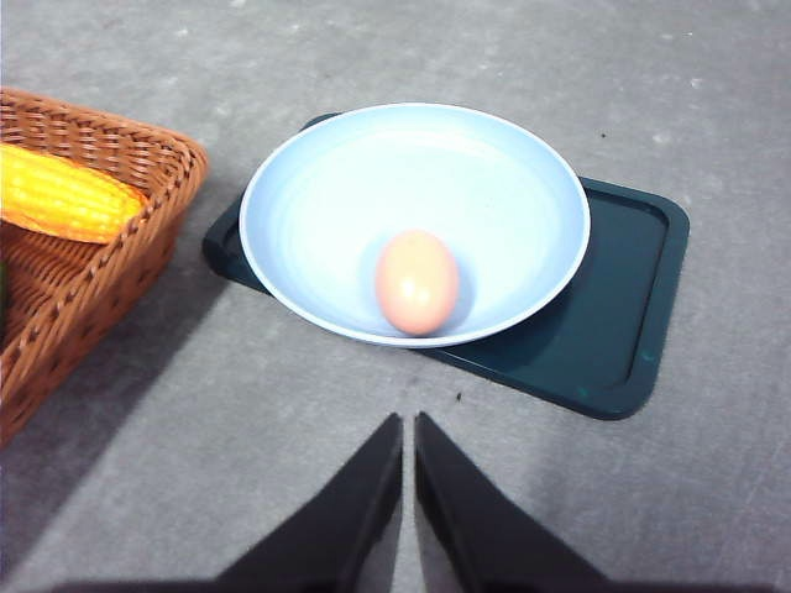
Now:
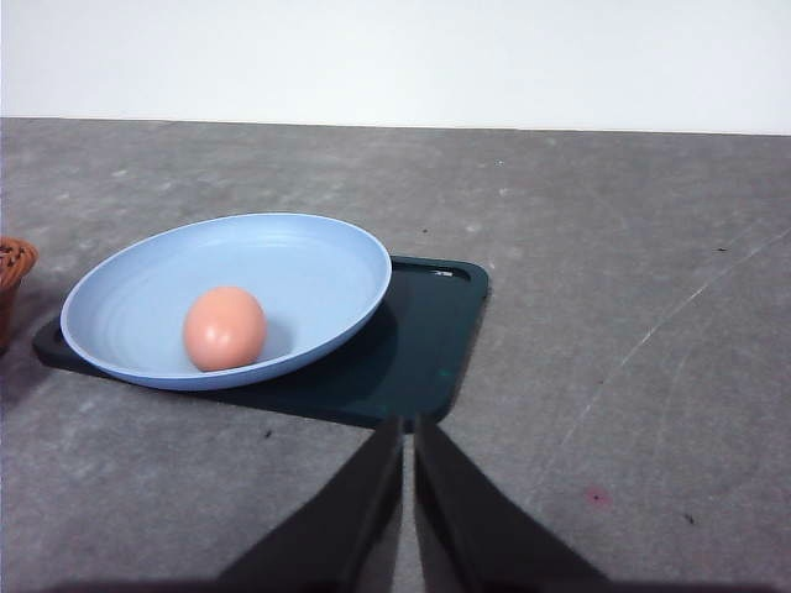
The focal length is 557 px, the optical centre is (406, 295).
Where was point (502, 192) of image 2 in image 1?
[694, 84]
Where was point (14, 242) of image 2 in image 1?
[181, 143]
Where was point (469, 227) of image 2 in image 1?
[656, 137]
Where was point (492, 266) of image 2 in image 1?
[687, 200]
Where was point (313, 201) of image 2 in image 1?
[466, 73]
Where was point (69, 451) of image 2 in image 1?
[266, 387]
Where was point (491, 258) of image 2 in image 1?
[685, 188]
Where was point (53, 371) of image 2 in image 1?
[228, 283]
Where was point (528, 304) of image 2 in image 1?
[732, 264]
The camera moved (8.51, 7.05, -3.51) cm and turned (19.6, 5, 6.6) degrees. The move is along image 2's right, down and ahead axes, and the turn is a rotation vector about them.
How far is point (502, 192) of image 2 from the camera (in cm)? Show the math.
Match in image 1: (694, 84)
Lens distortion: small
Corrected for the turn = (694, 84) rotated by (-19.6, -5, -6.6) degrees = (604, 262)
Disparity in x = 604 - 502 = 102 px
Pixels from centre = 604 - 406 = 198 px
Depth = (focal length * move right - pixels from centre * move ahead) / disparity = (557 * 8.51 - 198 * (-3.51)) / 102 = (4740.07 - (-694.98)) / 102 = 5435.05 / 102 = 53.3 cm
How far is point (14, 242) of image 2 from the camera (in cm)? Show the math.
Match in image 1: (181, 143)
Lens distortion: small
Corrected for the turn = (181, 143) rotated by (-19.6, -5, -6.6) degrees = (123, 365)
Disparity in y = 365 - 242 = 123 px
Pixels from centre = 365 - 295 = 70 px
Depth = (focal length * move down - pixels from centre * move ahead) / disparity = (557 * 7.05 - 70 * (-3.51)) / 123 = (3926.85 - (-245.7)) / 123 = 4172.55 / 123 = 33.9 cm
